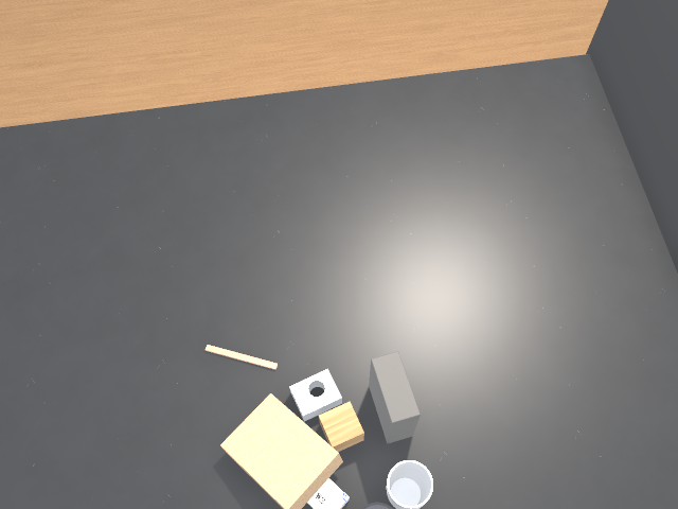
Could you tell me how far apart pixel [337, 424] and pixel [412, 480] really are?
147 mm
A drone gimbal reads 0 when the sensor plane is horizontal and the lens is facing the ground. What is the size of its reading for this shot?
27 degrees
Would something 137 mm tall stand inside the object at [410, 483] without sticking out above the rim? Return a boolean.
false
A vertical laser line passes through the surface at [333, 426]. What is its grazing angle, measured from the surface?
90 degrees
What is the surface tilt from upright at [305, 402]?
89 degrees
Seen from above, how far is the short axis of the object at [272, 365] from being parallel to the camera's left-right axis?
73 degrees
